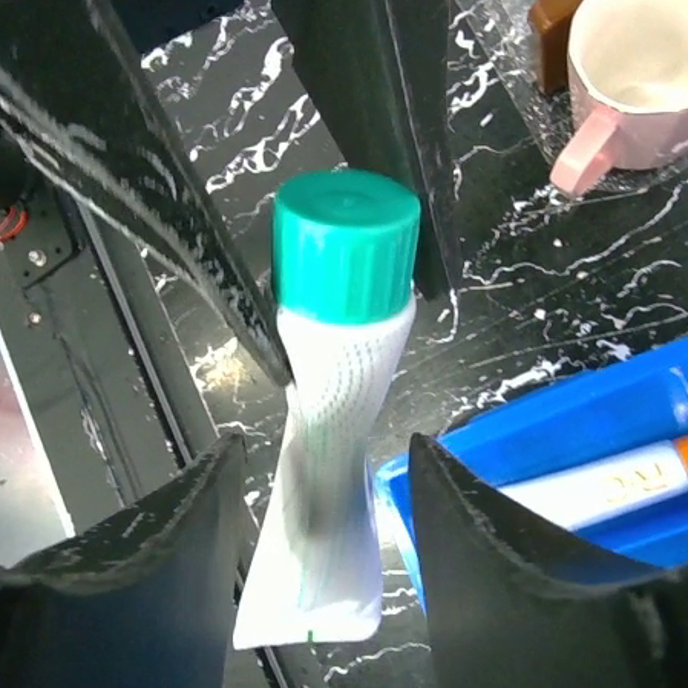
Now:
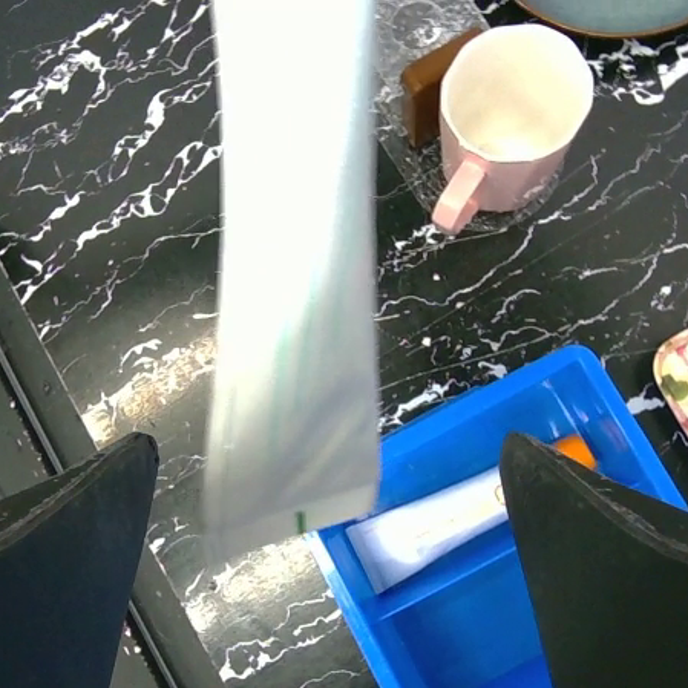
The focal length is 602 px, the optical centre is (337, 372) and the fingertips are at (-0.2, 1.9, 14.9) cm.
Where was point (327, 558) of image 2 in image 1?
[405, 536]
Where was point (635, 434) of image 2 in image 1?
out of view
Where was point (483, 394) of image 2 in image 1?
[598, 378]
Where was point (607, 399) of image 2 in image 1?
out of view
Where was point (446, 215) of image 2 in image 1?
[566, 176]
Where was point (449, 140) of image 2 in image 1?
[579, 88]
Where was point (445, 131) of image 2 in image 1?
[573, 78]
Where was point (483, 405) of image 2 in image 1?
[596, 391]
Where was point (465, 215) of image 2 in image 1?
[589, 175]
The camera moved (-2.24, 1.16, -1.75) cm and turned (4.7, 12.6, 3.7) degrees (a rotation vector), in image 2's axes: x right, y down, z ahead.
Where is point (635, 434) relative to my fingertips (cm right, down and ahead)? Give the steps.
Same point in image 1: out of view, so can't triangulate
Depth ≈ 33.6 cm
Right of the camera ≈ 16.8 cm
Down from the camera ≈ 3.5 cm
Offset = (right, down, depth) - fingertips = (16.8, 3.5, 33.6) - (-0.2, 1.9, 14.9) = (17.0, 1.6, 18.7) cm
Between the fingers? no
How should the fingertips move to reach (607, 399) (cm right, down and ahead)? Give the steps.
Same point in image 1: out of view, so can't triangulate
Depth ≈ 34.1 cm
Right of the camera = (x - centre x) * depth / focal length = (607 - 337) * 34.1 / 602 = 15.3 cm
Down from the camera = (y - centre y) * depth / focal length = (399 - 372) * 34.1 / 602 = 1.5 cm
Offset = (right, down, depth) - fingertips = (15.3, 1.5, 34.1) - (-0.2, 1.9, 14.9) = (15.5, -0.4, 19.2) cm
Between the fingers? no
